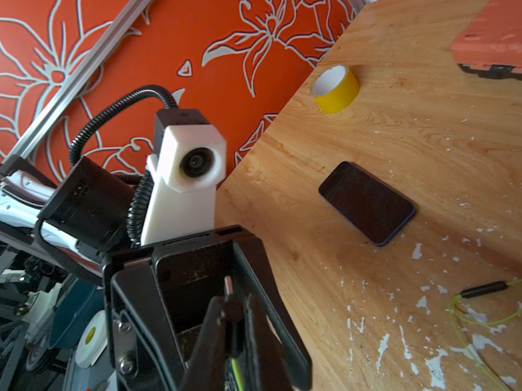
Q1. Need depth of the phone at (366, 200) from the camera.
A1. 40.9 centimetres

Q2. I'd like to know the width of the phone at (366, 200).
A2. 7.3 centimetres

